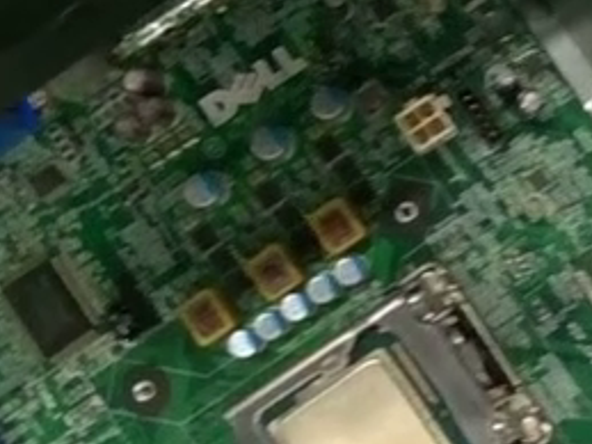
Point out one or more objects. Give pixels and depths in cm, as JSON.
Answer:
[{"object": "green board", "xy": [78, 351], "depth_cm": 23.1}, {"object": "cpu", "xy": [360, 435], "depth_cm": 21.4}]

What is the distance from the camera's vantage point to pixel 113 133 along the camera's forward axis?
0.229 m

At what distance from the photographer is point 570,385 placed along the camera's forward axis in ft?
0.690

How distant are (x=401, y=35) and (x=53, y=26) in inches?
3.22

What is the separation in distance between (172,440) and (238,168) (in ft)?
0.218

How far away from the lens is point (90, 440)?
231 mm

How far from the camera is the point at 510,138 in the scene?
21.2cm

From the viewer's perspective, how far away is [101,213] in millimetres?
230

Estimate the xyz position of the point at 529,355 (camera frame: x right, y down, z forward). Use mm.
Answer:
(55, 32, 212)

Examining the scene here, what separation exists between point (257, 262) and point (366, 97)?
0.151ft

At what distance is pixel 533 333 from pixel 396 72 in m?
0.071

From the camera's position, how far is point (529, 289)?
0.212 m

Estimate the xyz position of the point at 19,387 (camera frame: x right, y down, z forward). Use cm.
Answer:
(-6.4, 3.9, 23.4)

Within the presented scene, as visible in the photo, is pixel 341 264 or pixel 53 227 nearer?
pixel 341 264

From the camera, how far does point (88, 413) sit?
0.758 ft

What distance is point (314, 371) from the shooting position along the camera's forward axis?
21.6 centimetres
